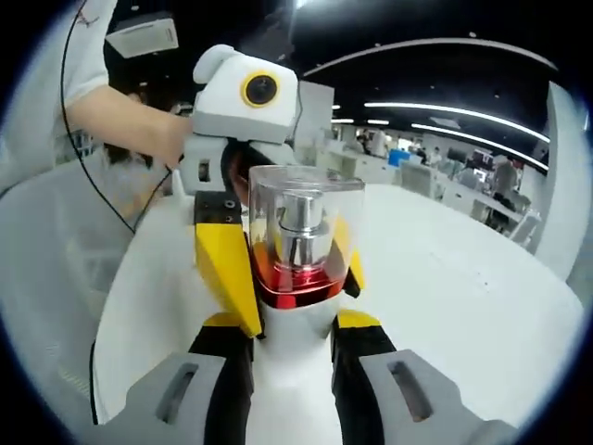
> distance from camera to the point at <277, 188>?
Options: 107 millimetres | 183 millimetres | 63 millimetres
63 millimetres
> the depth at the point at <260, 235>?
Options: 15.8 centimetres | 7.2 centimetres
7.2 centimetres
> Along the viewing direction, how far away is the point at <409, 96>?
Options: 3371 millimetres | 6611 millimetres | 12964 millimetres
3371 millimetres
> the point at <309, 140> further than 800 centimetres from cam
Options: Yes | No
No
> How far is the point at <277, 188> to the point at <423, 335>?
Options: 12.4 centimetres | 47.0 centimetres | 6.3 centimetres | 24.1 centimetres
24.1 centimetres
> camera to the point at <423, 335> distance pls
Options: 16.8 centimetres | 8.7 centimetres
16.8 centimetres
